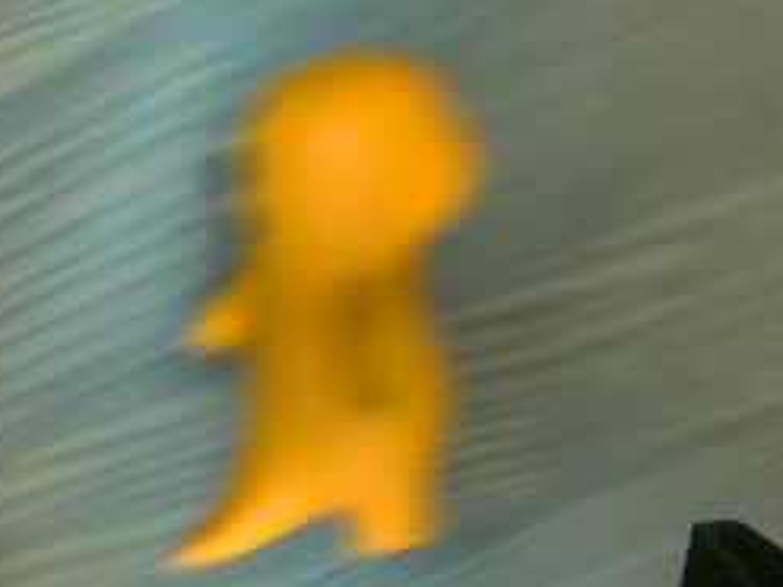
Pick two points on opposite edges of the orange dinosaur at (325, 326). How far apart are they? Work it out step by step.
Actual size ≈ 13.1 cm
Edges: (302, 523), (358, 53)
Apparent size = sqrt((358 - 302)^2 + (523 - 53)^2) = 473 px
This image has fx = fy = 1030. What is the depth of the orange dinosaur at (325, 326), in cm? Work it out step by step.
Distance from the camera = focal length * actual size / apparent size = 1030 * 13.1 / 473 = 28.5 cm
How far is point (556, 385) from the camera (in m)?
0.34
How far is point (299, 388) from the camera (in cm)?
28.0
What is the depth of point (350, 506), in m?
0.28
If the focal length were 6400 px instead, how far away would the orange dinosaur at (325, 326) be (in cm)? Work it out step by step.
Distance from the camera = focal length * actual size / apparent size = 6400 * 13.1 / 473 = 177.3 cm
